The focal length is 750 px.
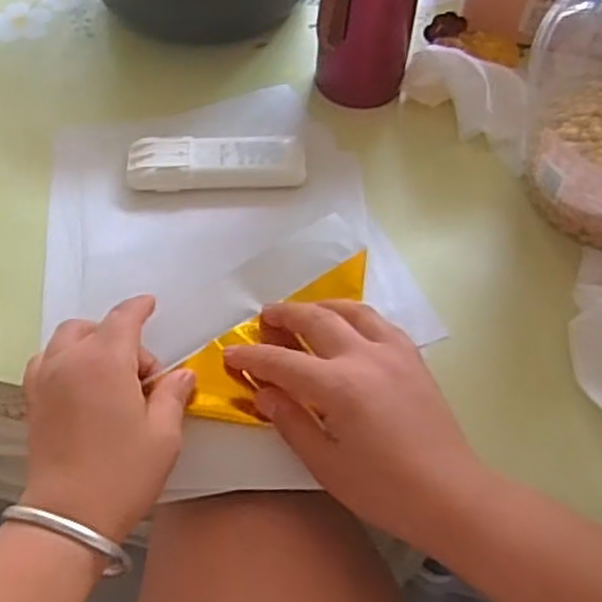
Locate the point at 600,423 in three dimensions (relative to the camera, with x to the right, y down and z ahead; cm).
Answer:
(16.1, 6.4, 44.3)

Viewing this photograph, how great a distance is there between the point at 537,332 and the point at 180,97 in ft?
1.033

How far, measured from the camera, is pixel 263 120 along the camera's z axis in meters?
0.570

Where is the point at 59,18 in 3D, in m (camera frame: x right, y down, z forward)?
(-0.213, -0.250, 0.621)

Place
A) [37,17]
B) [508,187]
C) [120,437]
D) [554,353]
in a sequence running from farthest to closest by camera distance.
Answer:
[37,17] > [508,187] > [554,353] > [120,437]

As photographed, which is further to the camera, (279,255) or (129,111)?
(129,111)

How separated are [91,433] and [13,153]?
0.911 feet

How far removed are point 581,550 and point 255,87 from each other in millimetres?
391

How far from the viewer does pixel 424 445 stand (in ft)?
1.209

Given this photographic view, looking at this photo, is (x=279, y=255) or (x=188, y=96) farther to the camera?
(x=188, y=96)

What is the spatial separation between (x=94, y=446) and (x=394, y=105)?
0.357 meters

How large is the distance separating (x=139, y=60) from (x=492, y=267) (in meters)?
0.326

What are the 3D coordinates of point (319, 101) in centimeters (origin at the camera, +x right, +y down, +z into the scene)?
(1.5, -15.6, 57.6)

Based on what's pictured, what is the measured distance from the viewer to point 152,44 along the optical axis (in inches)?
23.93

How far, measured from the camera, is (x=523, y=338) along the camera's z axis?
47.7 centimetres

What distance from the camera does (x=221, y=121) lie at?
1.867 ft

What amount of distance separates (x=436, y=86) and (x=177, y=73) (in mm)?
207

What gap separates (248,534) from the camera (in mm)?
427

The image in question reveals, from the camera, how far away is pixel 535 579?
358mm

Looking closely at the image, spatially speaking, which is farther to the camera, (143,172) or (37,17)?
(37,17)

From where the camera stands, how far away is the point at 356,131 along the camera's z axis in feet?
1.834

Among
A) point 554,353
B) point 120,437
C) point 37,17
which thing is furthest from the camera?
point 37,17

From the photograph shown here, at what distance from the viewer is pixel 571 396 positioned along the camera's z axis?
455 mm
